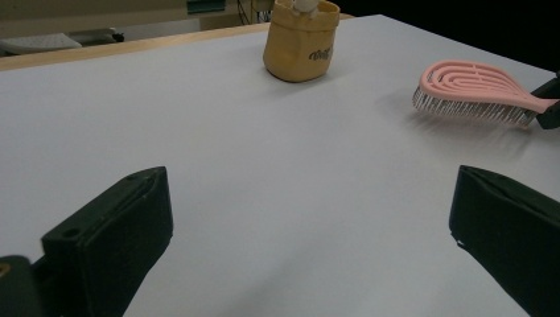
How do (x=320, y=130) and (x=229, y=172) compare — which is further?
(x=320, y=130)

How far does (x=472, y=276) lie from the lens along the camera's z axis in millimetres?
170

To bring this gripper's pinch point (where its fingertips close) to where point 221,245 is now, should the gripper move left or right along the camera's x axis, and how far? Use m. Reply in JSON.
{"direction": "left", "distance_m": 0.044}

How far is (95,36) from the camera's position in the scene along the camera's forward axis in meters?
1.756

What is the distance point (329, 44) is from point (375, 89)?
0.079m

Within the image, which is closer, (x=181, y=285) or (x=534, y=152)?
(x=181, y=285)

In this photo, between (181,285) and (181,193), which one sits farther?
(181,193)

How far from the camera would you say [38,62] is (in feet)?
1.069

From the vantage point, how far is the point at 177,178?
0.673ft

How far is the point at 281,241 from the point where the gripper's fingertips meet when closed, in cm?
7.6

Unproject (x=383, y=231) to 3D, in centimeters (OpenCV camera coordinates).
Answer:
(6.8, 4.8, 18.9)

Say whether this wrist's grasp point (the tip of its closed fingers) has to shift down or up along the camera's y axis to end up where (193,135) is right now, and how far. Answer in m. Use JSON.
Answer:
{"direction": "up", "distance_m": 0.027}

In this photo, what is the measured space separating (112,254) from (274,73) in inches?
12.01

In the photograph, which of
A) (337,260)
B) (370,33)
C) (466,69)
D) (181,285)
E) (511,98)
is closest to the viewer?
(181,285)

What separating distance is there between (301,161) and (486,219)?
6.39 inches

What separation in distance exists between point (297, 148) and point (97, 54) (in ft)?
1.086

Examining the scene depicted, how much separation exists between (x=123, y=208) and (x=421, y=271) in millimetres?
168

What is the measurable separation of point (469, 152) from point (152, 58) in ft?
1.206

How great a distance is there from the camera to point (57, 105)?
0.258 metres

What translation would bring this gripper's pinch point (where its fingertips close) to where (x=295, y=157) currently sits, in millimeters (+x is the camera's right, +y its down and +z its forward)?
(3, -8, 123)

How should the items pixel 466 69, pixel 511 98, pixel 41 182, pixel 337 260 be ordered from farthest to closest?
pixel 466 69, pixel 511 98, pixel 41 182, pixel 337 260

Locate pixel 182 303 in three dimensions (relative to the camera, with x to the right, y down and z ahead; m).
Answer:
(-0.049, 0.072, 0.142)

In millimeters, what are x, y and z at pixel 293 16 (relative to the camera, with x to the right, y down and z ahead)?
(14, -146, 294)

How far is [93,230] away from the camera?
57 millimetres

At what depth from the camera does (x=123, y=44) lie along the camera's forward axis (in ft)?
1.420

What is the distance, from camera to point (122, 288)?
65 millimetres

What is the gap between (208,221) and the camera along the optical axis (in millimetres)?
181
